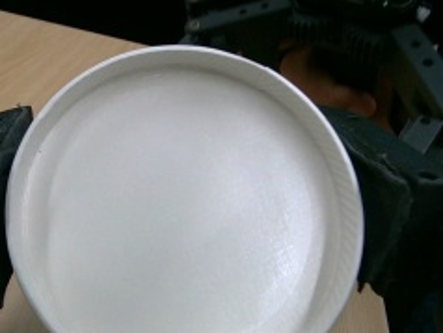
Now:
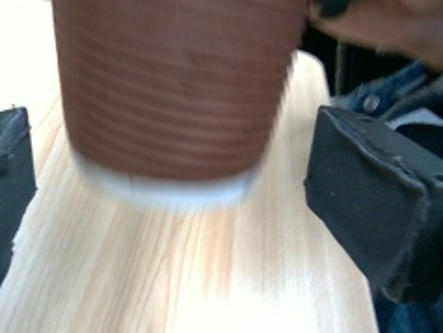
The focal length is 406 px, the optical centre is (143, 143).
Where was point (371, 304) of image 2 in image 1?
out of view
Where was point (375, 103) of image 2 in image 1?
hidden
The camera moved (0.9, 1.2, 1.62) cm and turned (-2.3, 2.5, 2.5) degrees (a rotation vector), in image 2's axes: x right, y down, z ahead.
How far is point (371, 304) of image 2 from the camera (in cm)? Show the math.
Same point in image 1: out of view, so can't triangulate
Depth by eye ~ 23.1 cm
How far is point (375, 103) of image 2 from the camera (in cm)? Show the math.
Same point in image 1: hidden, so can't triangulate
Depth by eye ~ 31.5 cm
